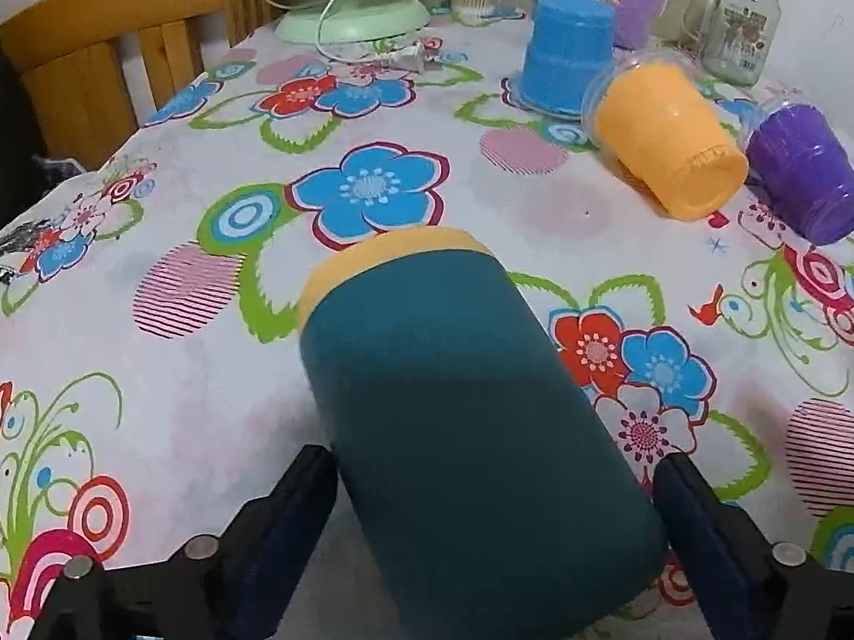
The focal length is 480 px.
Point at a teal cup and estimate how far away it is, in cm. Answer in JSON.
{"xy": [480, 465], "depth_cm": 8.9}
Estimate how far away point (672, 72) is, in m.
0.23
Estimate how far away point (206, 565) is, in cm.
6.4
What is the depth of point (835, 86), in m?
0.54
